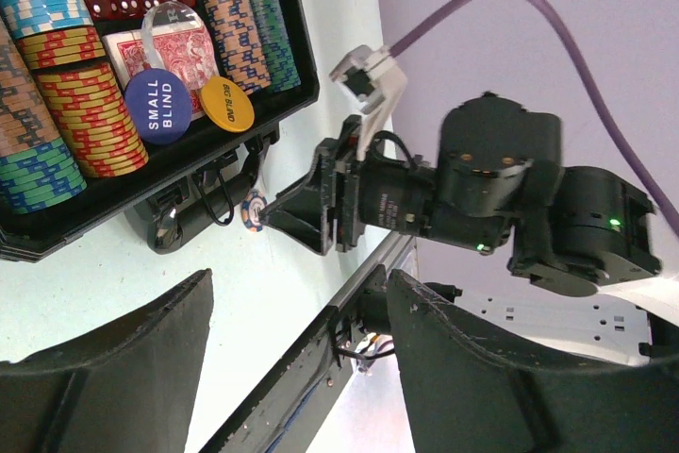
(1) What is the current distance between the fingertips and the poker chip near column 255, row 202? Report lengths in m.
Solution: 0.258 m
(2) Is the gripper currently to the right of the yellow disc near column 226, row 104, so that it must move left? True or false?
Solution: True
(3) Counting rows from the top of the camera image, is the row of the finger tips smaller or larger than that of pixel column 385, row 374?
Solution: Smaller
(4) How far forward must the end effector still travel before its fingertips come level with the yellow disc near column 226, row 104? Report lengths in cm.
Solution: 18.8 cm
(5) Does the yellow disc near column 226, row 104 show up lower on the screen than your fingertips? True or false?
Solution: False
